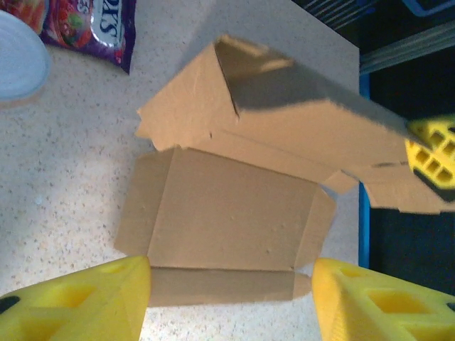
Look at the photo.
Input: In this photo, which way should my eyes move to go from the purple packet at pixel (92,28) to the white lid at pixel (18,60), right or left?
Output: left
Input: In a frame centered on the white lid at pixel (18,60) with image x pointing right, is the x coordinate of the purple packet at pixel (92,28) negative or positive?
Output: positive
